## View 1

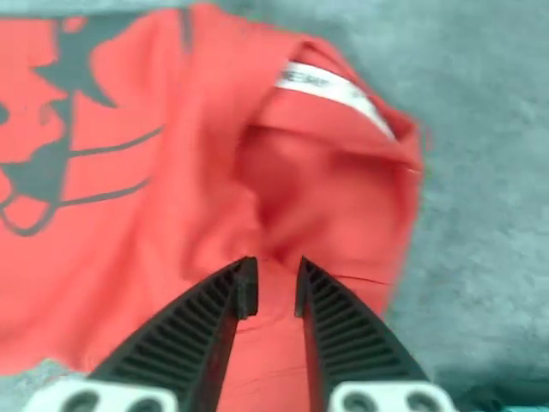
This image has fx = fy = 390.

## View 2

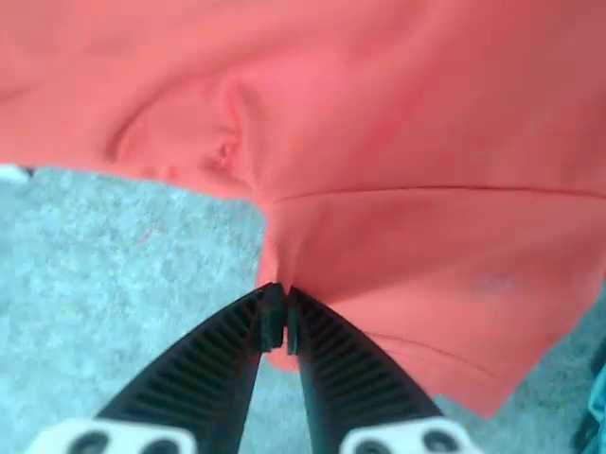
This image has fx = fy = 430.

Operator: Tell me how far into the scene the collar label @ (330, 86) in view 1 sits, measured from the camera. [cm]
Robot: 14.9 cm
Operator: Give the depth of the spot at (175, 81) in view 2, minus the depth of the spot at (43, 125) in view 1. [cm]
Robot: -3.2 cm
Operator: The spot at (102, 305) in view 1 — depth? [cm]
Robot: 17.3 cm
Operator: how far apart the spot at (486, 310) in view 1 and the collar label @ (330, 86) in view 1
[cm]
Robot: 13.3 cm
